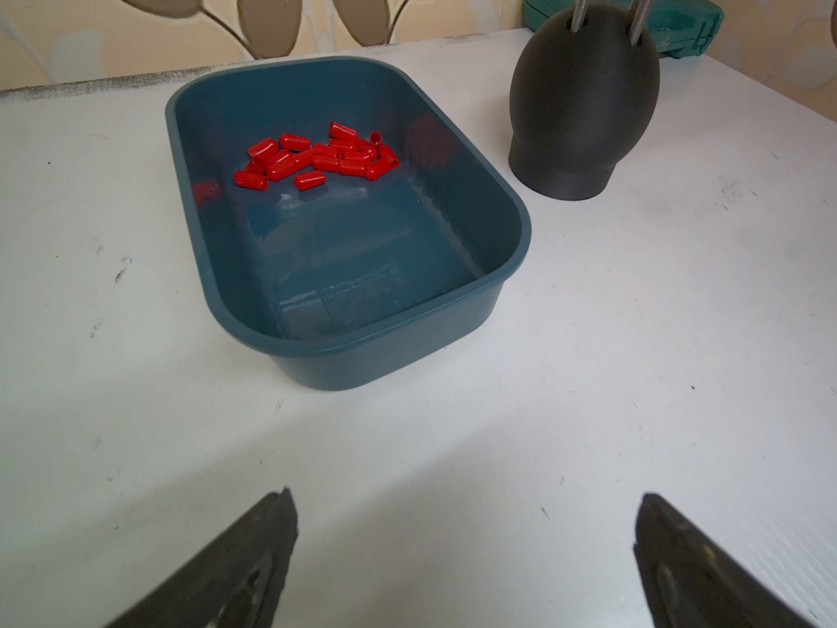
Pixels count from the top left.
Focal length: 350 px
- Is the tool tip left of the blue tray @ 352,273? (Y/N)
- N.
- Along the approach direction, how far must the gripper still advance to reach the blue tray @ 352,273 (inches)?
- About 6.6 in along the axis.
